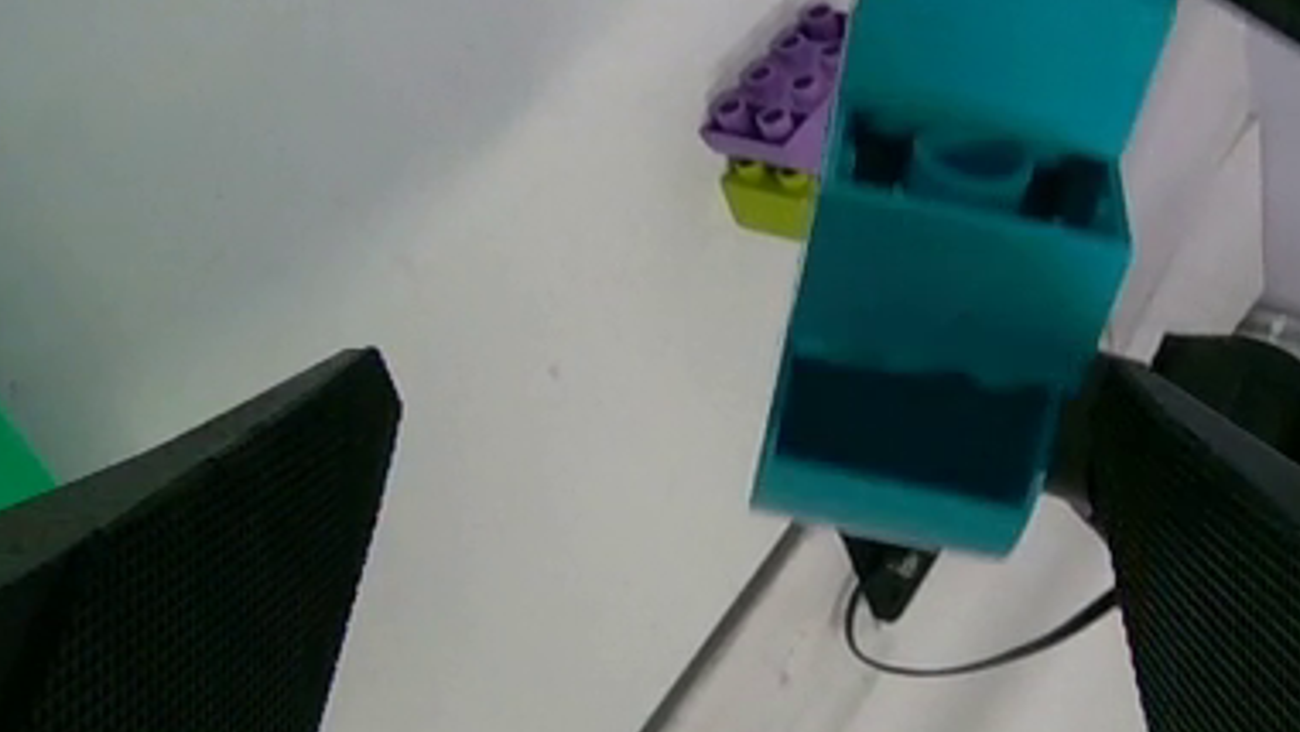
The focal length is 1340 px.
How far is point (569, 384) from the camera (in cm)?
36.8
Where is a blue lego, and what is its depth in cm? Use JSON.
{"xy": [966, 268], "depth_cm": 13.6}
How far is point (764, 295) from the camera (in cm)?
43.2
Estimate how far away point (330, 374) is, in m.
0.136
